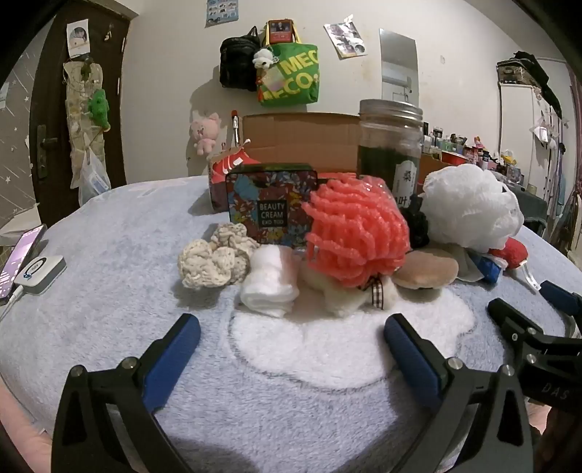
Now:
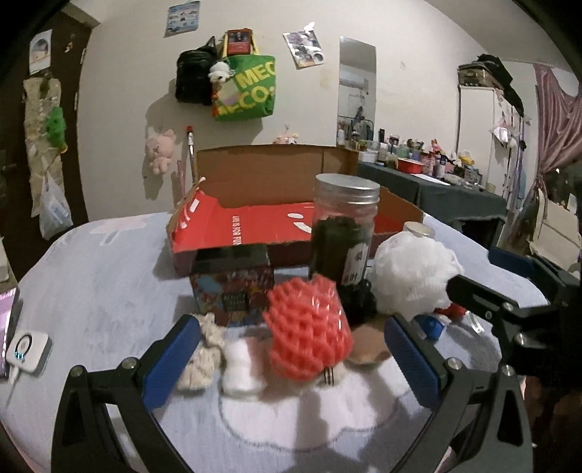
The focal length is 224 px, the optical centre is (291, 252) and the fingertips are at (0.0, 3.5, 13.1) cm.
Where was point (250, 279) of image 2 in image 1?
[291, 185]
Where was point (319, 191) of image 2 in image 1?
[363, 106]
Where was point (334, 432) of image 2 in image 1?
[382, 368]
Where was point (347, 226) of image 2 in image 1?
[393, 138]
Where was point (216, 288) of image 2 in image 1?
[253, 193]
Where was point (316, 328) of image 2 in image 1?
[366, 205]
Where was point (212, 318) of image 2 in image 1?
[244, 231]
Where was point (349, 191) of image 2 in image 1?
[392, 104]
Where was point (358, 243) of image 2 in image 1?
[405, 160]
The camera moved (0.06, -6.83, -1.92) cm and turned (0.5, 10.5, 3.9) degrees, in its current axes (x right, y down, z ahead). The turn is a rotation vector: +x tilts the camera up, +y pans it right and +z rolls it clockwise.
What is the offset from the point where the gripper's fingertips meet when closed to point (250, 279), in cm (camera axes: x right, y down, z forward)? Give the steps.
Same point in image 1: (291, 185)
Lens distortion: small
Without the rotation = (291, 185) rotated by (-0.5, -10.5, -3.9) degrees = (245, 187)
Disparity in y = 187 - 279 = -92 px
Pixels from centre = 187 - 252 = -65 px
Depth = (focal length · move down - pixels from centre · move ahead) / disparity = (224 · (-6.83) - (-65) · (-1.92)) / (-92) = (-1529.92 - 124.8) / (-92) = -1654.72 / (-92) = 18.0 cm
Right of the camera = (x - centre x) · depth / focal length = (250 - 291) · 18.0 / 224 = -3.3 cm
Down from the camera = (y - centre y) · depth / focal length = (279 - 252) · 18.0 / 224 = 2.2 cm
From the fingertips = (right, down, depth) - fingertips = (-3.3, 2.2, 18.0) - (0.0, 3.5, 13.1) = (-3.3, -1.3, 4.9) cm
Would the fingertips close on that exact spot? no
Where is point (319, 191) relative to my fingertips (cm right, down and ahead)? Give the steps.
Same point in image 1: (363, 106)
Lens distortion: too large to triangulate
Depth by eye ≈ 17.5 cm
Right of the camera ≈ 2.3 cm
Down from the camera ≈ -5.0 cm
From the fingertips = (right, down, depth) - fingertips = (2.3, -5.0, 17.5) - (0.0, 3.5, 13.1) = (2.3, -8.5, 4.4) cm
Would the fingertips close on that exact spot? no
